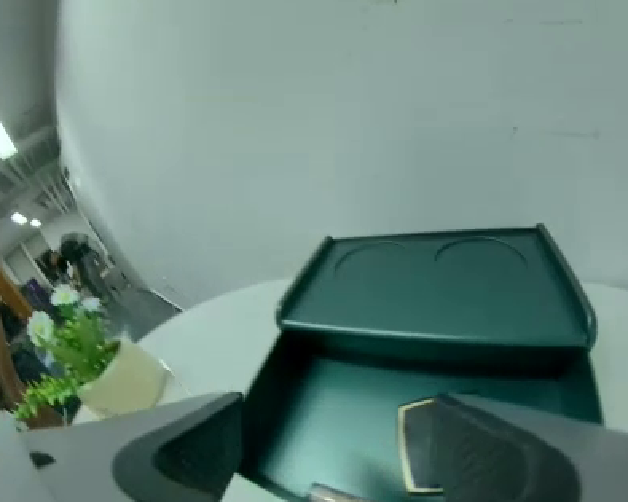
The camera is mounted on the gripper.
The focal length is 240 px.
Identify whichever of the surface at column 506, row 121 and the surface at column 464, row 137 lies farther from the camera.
The surface at column 464, row 137 is deeper.
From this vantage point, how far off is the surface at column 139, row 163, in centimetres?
71.3 cm or so.
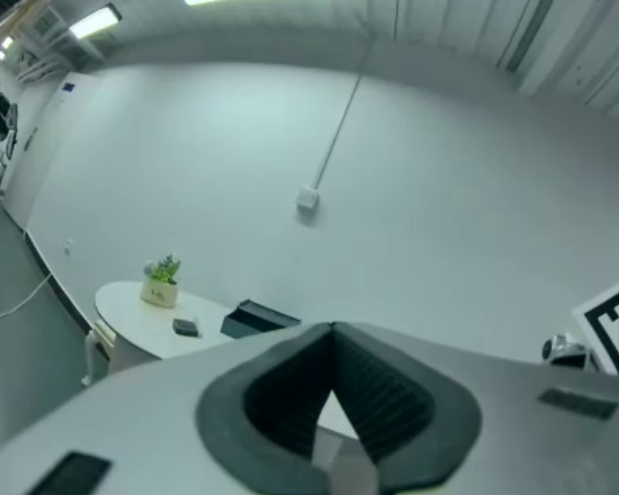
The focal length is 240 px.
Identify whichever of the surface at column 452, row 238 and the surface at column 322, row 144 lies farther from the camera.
The surface at column 322, row 144 is deeper.
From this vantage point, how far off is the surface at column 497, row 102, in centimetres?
95.0 cm or so.
